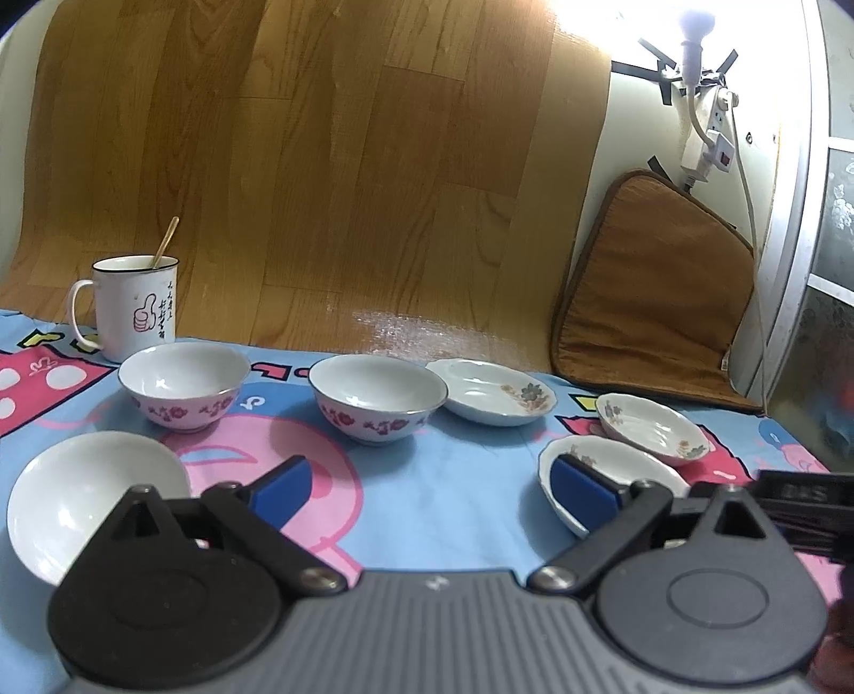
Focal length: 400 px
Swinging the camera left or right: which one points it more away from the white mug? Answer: right
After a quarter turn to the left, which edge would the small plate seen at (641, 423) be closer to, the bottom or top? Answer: top
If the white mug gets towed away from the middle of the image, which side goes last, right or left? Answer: right
